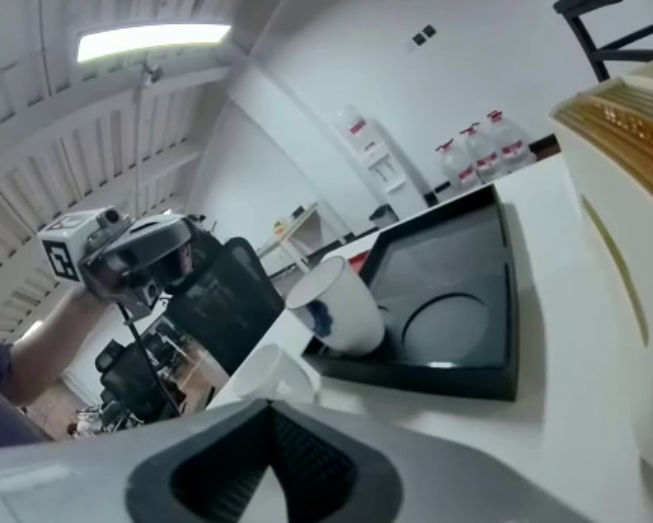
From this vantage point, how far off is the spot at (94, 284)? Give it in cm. 16.4 centimeters
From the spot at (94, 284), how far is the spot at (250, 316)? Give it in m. 0.793 meters
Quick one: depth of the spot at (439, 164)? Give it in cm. 213.4 centimeters
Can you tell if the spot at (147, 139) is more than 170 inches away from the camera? no
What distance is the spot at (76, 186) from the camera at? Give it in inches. 62.2 inches
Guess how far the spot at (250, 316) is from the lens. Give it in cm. 92.2 centimeters
